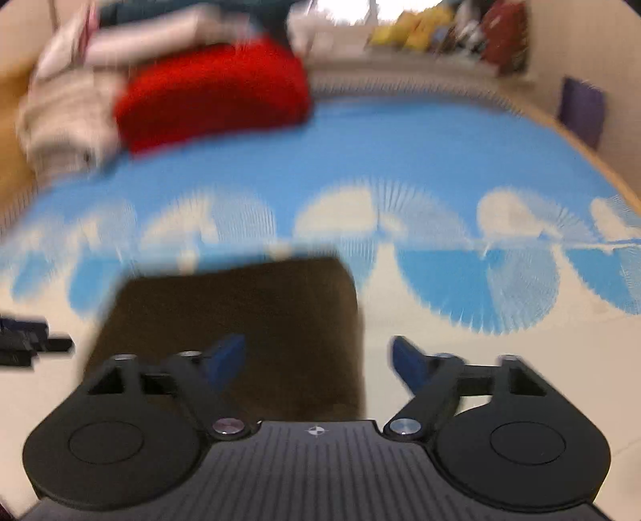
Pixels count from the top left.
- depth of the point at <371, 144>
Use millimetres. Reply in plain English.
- The depth of the point at <371, 144> is 663 mm.
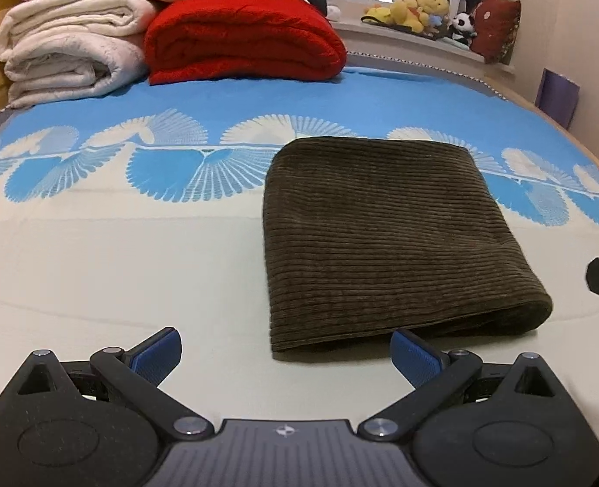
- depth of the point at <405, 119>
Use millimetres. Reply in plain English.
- The depth of the point at <405, 119> is 726 mm.
